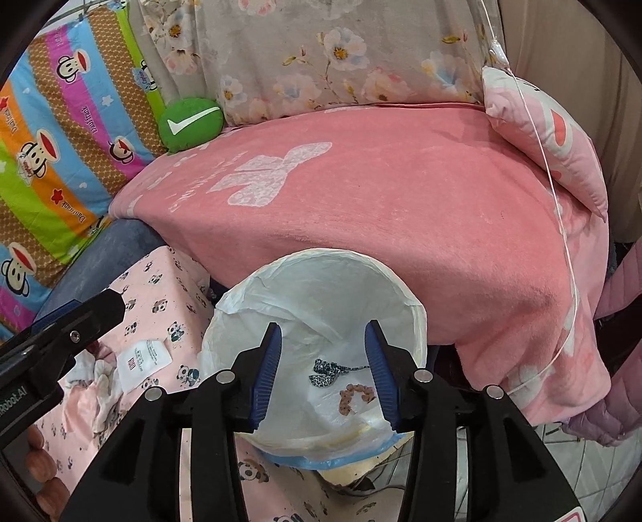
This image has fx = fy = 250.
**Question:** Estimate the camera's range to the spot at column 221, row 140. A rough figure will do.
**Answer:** 86 centimeters

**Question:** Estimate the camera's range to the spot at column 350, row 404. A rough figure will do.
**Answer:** 40 centimeters

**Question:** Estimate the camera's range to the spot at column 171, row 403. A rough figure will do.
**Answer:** 7 centimeters

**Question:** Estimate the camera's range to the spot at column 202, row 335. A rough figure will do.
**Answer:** 34 centimeters

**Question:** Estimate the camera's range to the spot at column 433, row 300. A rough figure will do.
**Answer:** 29 centimeters

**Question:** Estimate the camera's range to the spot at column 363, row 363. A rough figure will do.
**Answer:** 42 centimeters

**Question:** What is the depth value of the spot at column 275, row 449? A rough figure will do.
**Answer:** 17 centimeters

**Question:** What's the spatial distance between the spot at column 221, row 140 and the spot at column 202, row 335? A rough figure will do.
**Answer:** 85 centimeters

